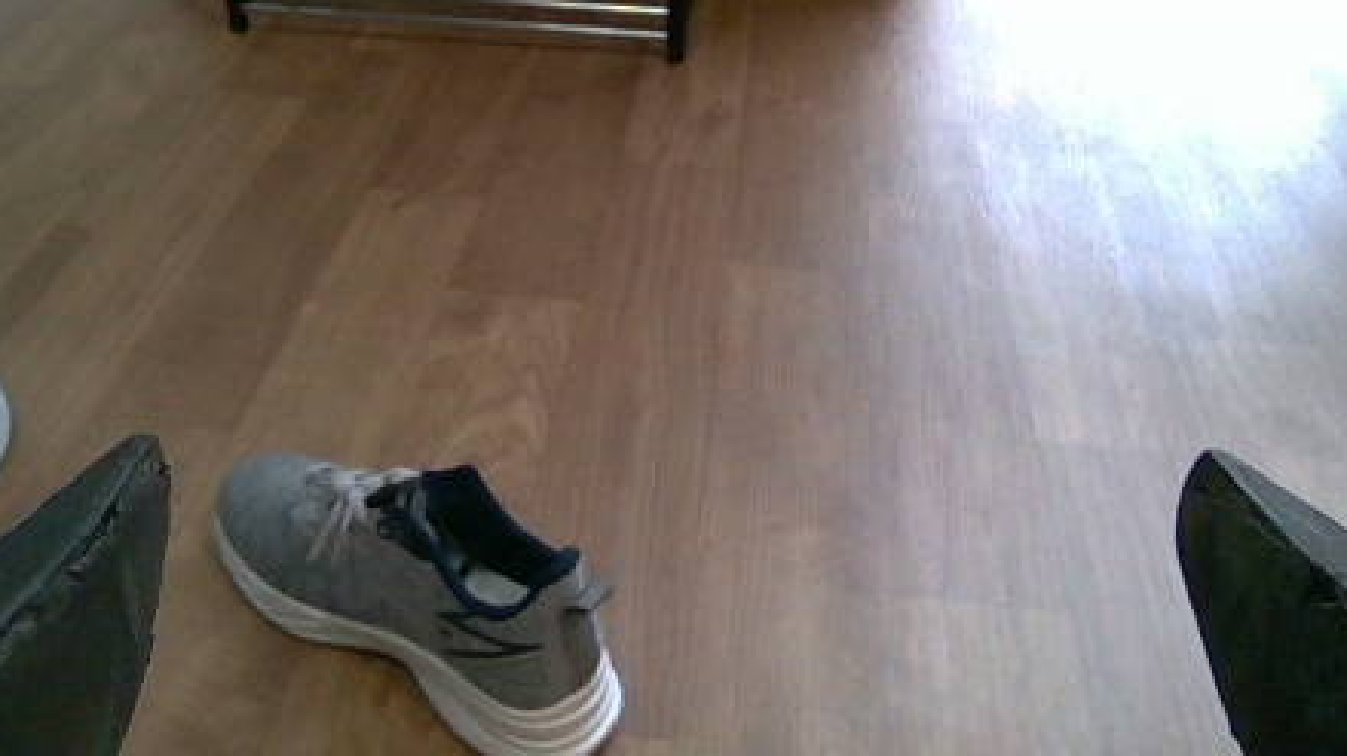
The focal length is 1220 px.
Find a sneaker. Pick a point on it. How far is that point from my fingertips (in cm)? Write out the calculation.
Where the fingertips would meet: at (671, 480), depth ≈ 10.0 cm
Sneaker: at (417, 601), depth ≈ 60.5 cm
Ahead = object depth - fingertip depth = 60.5 - 10.0 = 50.5 cm
Right of the fingertips ≈ -8.6 cm
Down from the fingertips ≈ 17.3 cm
Straight-line distance = √(ahead² + right² + down²) = √(50.5² + (-8.6)² + 17.3²) = 54.1 cm
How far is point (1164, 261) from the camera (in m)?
1.004
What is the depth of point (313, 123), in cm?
119.8
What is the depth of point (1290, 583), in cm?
8.4
